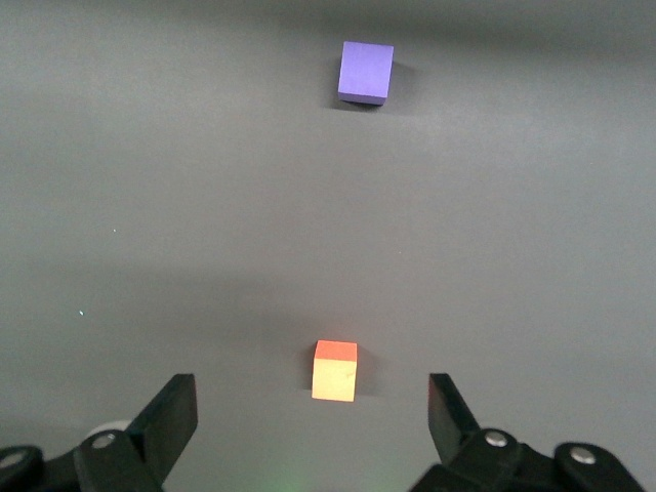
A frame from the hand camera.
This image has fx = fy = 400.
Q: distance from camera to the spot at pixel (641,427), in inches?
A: 24.1
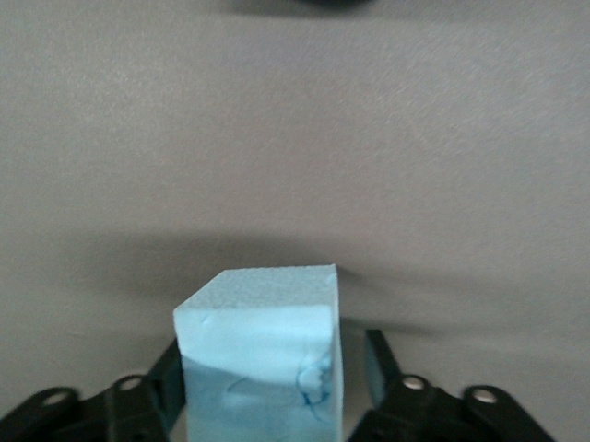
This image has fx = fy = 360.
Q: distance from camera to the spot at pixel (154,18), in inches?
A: 7.0
